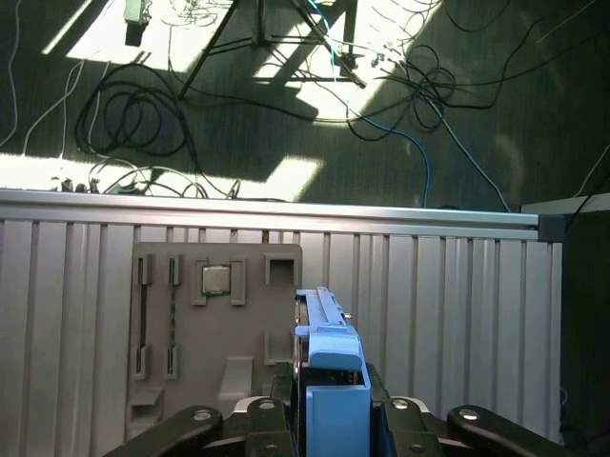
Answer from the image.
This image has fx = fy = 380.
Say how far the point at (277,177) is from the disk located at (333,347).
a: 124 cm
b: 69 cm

a

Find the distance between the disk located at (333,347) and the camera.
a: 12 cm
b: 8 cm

a

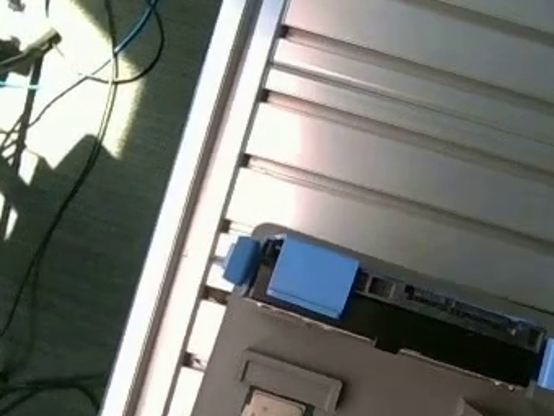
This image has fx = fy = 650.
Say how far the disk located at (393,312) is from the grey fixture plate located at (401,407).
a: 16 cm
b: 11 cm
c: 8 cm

a

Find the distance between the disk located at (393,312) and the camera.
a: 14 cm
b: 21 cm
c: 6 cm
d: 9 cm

b

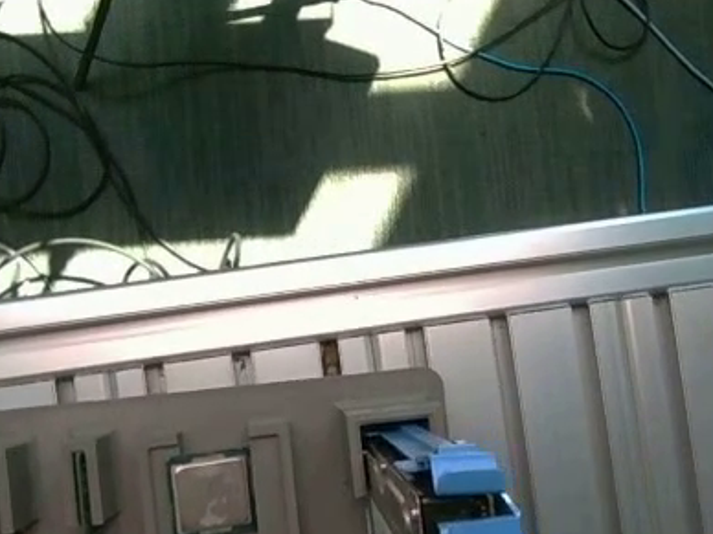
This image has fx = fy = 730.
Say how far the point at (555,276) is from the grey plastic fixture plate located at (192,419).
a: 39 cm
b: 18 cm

b

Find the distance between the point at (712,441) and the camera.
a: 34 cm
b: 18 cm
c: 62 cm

a

